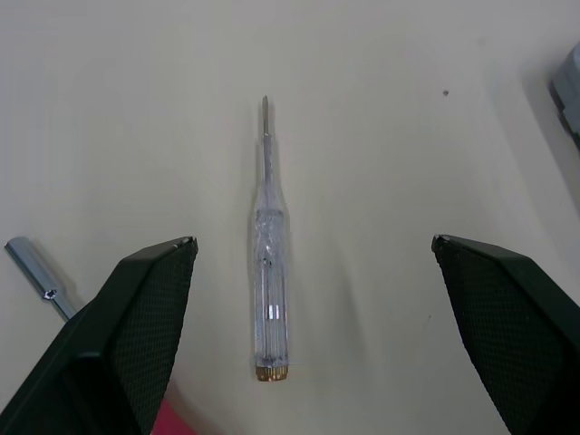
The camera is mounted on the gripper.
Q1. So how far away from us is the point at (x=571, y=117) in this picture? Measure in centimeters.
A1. 17.3 cm

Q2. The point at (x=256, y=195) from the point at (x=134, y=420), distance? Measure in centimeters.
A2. 12.9 cm

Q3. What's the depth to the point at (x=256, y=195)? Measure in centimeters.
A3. 18.2 cm

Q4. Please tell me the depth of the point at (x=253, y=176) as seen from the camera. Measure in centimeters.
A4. 18.5 cm

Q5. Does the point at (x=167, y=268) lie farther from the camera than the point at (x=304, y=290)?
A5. no

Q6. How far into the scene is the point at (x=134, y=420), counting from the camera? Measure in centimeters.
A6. 6.3 cm

